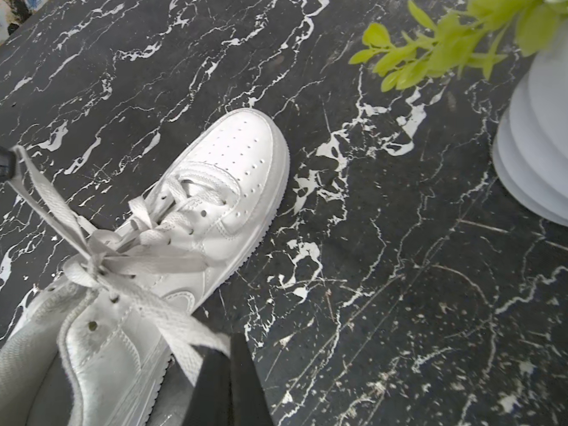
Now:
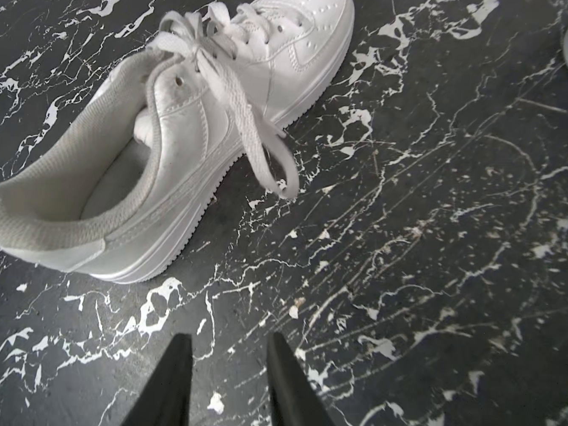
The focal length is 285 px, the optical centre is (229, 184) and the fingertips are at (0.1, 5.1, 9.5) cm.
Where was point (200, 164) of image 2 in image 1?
[137, 378]
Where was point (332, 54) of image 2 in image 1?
[269, 199]
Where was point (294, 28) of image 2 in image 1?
[219, 208]
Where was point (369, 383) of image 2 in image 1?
out of view
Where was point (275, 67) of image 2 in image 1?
[206, 248]
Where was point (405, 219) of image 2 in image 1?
[367, 373]
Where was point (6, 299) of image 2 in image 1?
out of view
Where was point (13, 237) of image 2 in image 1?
out of view
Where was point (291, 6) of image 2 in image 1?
[216, 177]
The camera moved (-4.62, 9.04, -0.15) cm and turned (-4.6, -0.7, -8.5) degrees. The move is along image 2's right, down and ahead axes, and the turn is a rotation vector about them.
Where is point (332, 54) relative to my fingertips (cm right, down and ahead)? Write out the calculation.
Match in image 1: (269, 199)
Lens distortion: small
Corrected for the turn = (269, 199) rotated by (4.6, 0.7, 8.5) degrees = (272, 182)
Parallax in y = 182 - 54 = 128 px
Pixels from centre = 182 - 184 = -2 px
Depth = (focal length × move down - pixels from centre × move ahead) / parallax = (285 × 9.04 - (-2) × (-0.15)) / 128 = (2576.4 - 0.3) / 128 = 2576.1 / 128 = 20.1 cm
Right of the camera ≈ 7.4 cm
Down from the camera ≈ -8.6 cm
From the fingertips = (right, down, depth) - fingertips = (7.4, -8.6, 20.1) - (0.1, 5.1, 9.5) = (7.3, -13.7, 10.6) cm
Between the fingers? no
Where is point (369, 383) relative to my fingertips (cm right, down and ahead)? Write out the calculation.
Match in image 1: out of view, so can't triangulate
Depth by eye ≈ 17.2 cm
Right of the camera ≈ 8.5 cm
Down from the camera ≈ 11.2 cm
From the fingertips = (right, down, depth) - fingertips = (8.5, 11.2, 17.2) - (0.1, 5.1, 9.5) = (8.4, 6.1, 7.7) cm
Between the fingers? no
